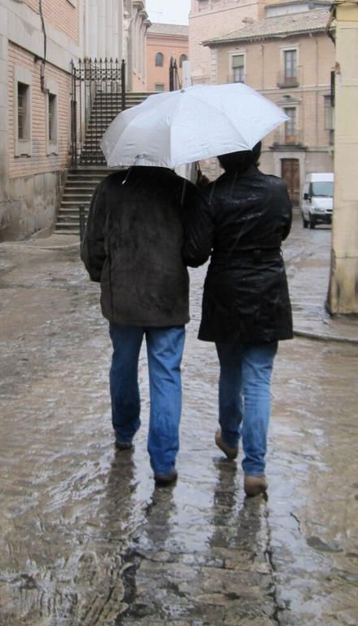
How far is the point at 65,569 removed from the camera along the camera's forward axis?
3539 millimetres

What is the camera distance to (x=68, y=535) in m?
3.87

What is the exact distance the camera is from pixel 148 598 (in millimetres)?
3300

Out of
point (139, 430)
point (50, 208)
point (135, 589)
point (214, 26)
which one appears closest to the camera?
point (135, 589)

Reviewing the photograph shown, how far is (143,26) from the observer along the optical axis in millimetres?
47040

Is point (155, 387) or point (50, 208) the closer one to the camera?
point (155, 387)

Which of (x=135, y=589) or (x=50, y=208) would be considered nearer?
(x=135, y=589)

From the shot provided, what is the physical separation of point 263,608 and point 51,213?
59.3ft

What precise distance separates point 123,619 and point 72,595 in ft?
0.87

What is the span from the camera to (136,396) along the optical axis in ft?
15.7

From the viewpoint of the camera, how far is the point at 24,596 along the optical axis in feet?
10.9

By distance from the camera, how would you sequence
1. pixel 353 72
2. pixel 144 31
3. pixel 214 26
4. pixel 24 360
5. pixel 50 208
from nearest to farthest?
pixel 24 360 → pixel 353 72 → pixel 50 208 → pixel 144 31 → pixel 214 26

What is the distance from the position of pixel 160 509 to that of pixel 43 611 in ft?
3.42

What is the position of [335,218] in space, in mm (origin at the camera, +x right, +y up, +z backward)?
(1552, 941, -9248)

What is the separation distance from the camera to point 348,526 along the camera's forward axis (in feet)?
13.1

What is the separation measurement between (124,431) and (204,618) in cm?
187

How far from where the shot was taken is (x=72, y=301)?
10.8 m

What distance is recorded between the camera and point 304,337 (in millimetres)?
8686

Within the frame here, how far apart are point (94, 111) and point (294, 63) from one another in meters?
30.4

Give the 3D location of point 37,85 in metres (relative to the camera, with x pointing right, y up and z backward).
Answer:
(-2.94, 4.75, -19.46)

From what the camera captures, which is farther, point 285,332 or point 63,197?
point 63,197

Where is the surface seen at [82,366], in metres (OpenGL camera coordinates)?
(-0.75, -0.42, -7.29)

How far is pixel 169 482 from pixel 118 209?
1.31 metres
